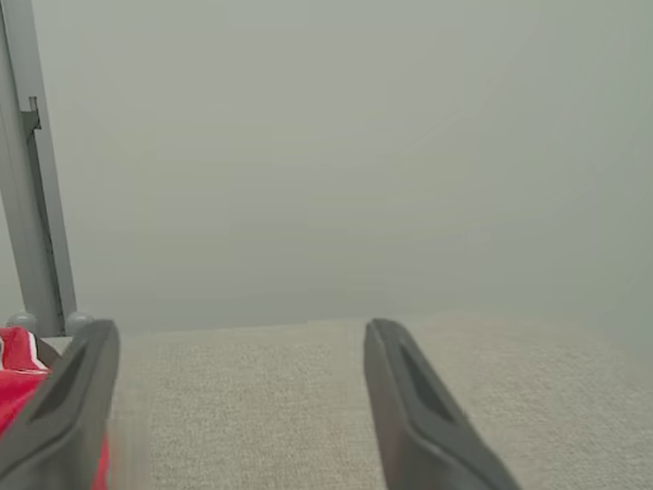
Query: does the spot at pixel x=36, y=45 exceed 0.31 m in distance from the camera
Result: Yes
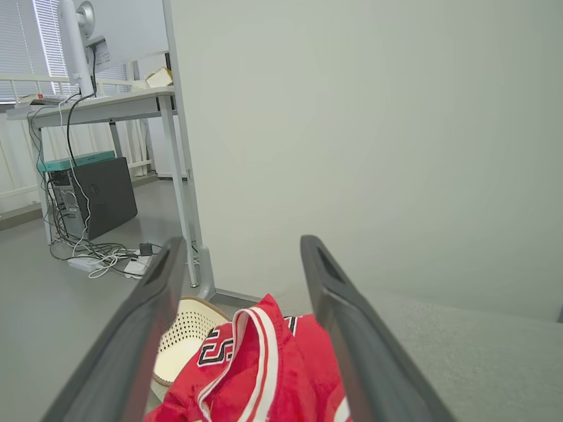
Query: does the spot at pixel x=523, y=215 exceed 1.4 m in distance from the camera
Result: No
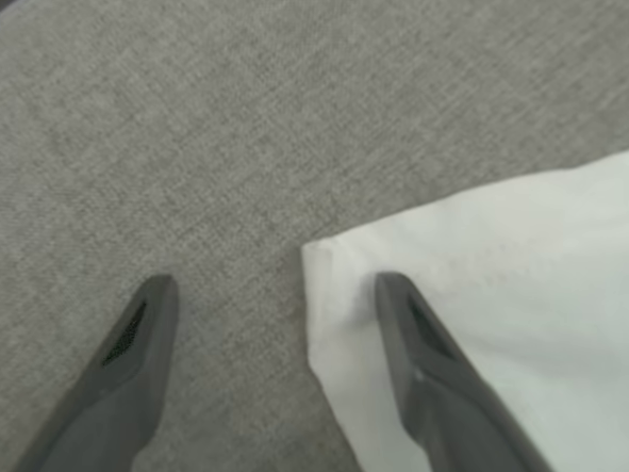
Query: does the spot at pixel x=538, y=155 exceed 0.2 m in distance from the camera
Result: No
